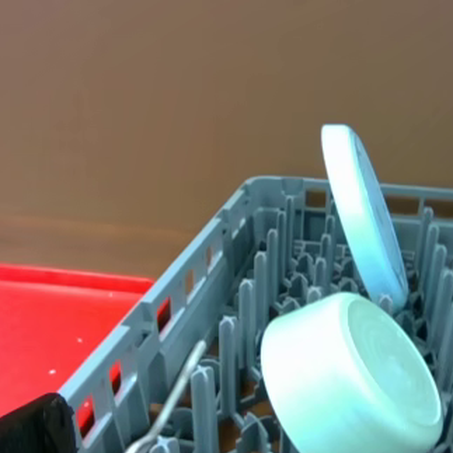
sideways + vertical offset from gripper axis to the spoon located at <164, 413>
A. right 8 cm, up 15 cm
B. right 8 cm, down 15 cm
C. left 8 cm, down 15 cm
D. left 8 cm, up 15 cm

C

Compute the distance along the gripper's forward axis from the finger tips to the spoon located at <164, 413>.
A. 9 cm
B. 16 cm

B

